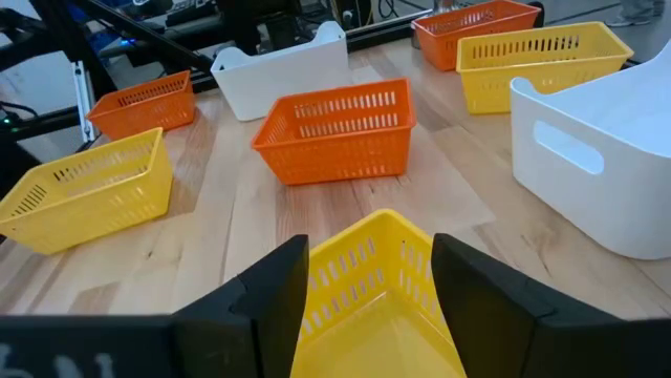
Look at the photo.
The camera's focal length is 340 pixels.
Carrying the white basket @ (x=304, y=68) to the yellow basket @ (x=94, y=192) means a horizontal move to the left in the frame.
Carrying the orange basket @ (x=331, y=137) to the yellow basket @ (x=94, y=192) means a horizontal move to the left in the frame.
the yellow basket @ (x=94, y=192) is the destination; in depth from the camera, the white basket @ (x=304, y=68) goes closer
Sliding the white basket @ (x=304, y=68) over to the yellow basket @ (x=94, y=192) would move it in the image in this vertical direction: down.
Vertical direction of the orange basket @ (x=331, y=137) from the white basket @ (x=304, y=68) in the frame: down
